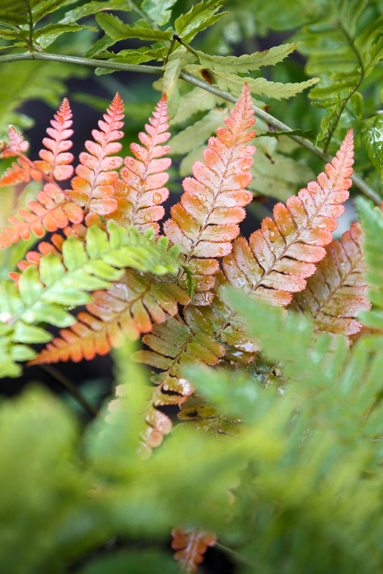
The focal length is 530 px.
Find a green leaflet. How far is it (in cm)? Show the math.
Position in the image: (262, 85)
Edges: (217, 81), (315, 83)
Size in the image = sqrt((315 - 217)^2 + (83 - 81)^2) = 98 px
True size: about 4.9 cm
Distance = focal length * true size / size in the image = 530 * 4.9 / 98 = 26.5 cm
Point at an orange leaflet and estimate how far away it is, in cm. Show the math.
Position in the image: (215, 193)
Edges: (196, 303), (246, 85)
Size in the image = sqrt((246 - 196)^2 + (303 - 85)^2) = 224 px
True size: about 10.3 cm
Distance = focal length * true size / size in the image = 530 * 10.3 / 224 = 24.4 cm
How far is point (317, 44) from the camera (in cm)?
29.4
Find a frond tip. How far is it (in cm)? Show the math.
Position in the image: (292, 235)
Edges: (247, 292), (352, 140)
Size in the image = sqrt((352 - 247)^2 + (292 - 140)^2) = 185 px
True size: about 8.5 cm
Distance = focal length * true size / size in the image = 530 * 8.5 / 185 = 24.4 cm
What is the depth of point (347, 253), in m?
0.252
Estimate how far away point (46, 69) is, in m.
0.379
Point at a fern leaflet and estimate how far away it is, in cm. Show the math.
Position in the image: (144, 175)
Edges: (134, 225), (163, 96)
Size in the image = sqrt((163 - 134)^2 + (225 - 96)^2) = 132 px
True size: about 6.2 cm
Distance = focal length * true size / size in the image = 530 * 6.2 / 132 = 24.9 cm
